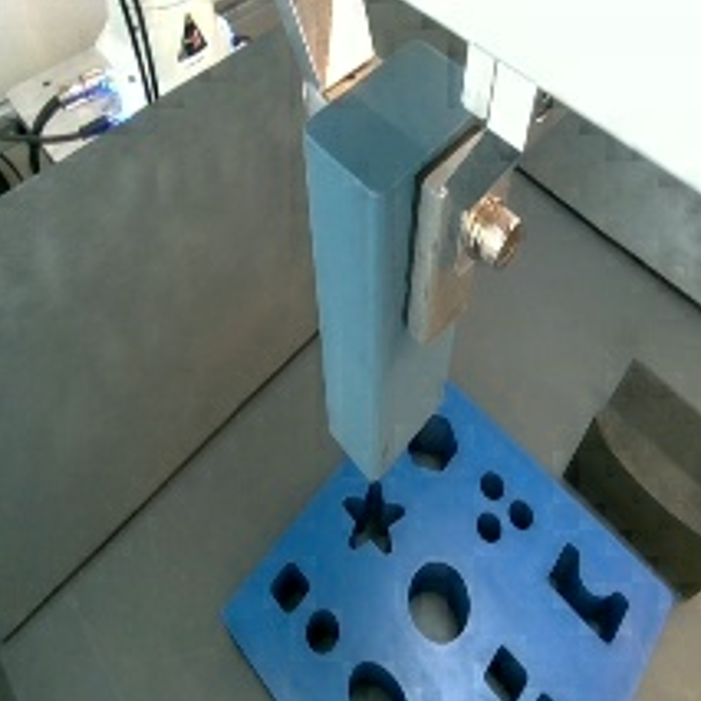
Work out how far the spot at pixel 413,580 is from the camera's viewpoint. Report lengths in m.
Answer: About 0.37 m.
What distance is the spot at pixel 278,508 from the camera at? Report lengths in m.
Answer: About 0.44 m.
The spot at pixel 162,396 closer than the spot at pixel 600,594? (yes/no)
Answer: No.
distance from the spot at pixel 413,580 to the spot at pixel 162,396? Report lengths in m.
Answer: About 0.24 m.
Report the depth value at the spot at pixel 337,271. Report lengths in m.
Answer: About 0.15 m.
